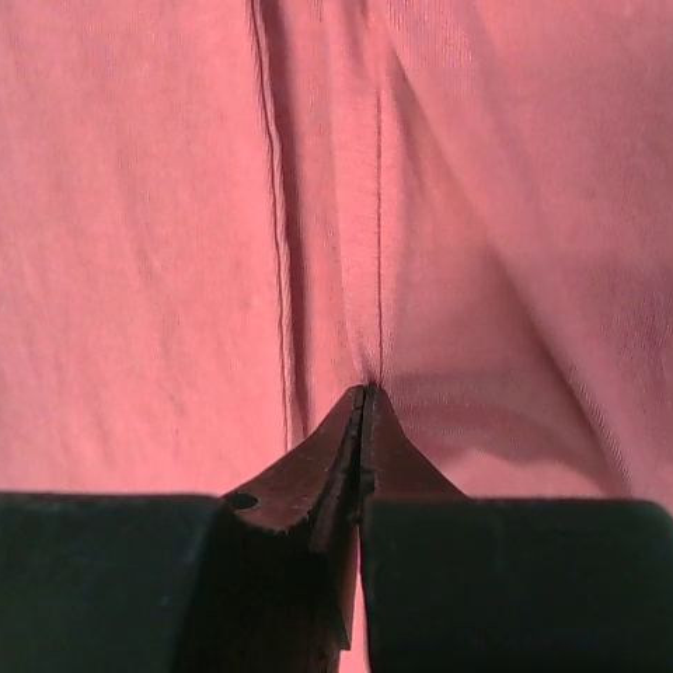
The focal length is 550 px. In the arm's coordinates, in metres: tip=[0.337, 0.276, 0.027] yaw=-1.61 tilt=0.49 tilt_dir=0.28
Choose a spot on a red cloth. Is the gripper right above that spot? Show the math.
Red cloth: pixel (211, 216)
Going straight down, the gripper lands at: (373, 383)
Offset right in the picture ~ -0.043 m
Offset up in the picture ~ 0.046 m
Picture right, in the arm's axes = (cos(yaw), sin(yaw)) = (cos(-1.61), sin(-1.61)) = (-0.039, -0.999)
Picture up, in the arm's axes = (-sin(yaw), cos(yaw)) = (0.999, -0.039)
Move = offset right * picture right + offset up * picture up = -0.043 * (-0.039, -0.999) + 0.046 * (0.999, -0.039) = (0.048, 0.041) m
Goal = tip + move = (0.337, 0.276) + (0.048, 0.041) = (0.385, 0.317) m
Length of the move = sqrt(0.048**2 + 0.041**2) = 0.063 m
Lined up (within 0.02 m)? 0.063 >= 0.02, so no
